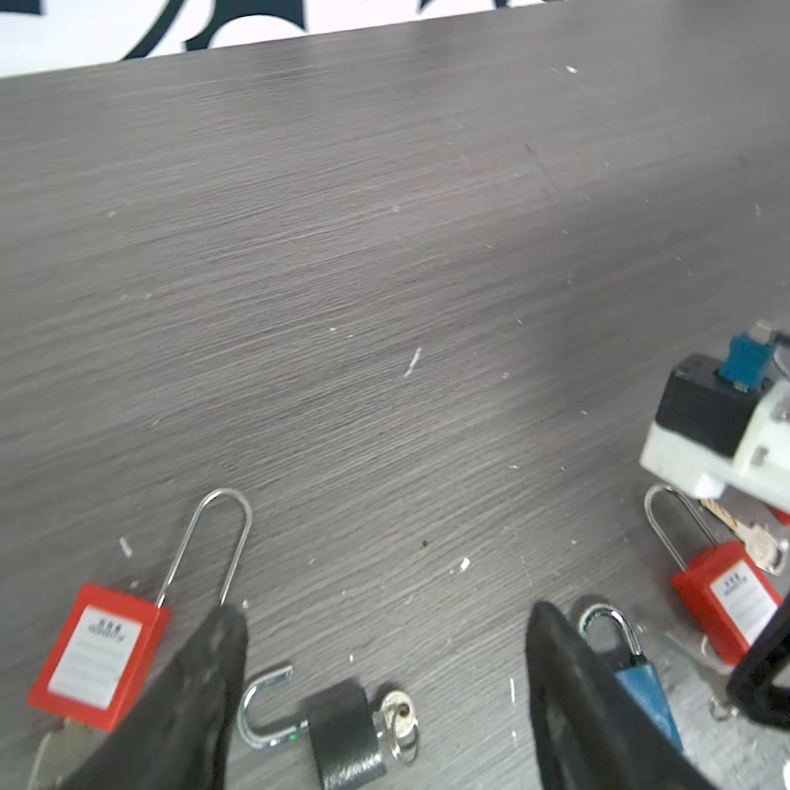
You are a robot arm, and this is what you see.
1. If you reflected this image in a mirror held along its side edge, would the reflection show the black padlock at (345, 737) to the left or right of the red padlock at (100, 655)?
left
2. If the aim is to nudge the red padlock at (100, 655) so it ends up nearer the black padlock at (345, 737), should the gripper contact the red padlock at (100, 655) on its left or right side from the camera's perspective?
left
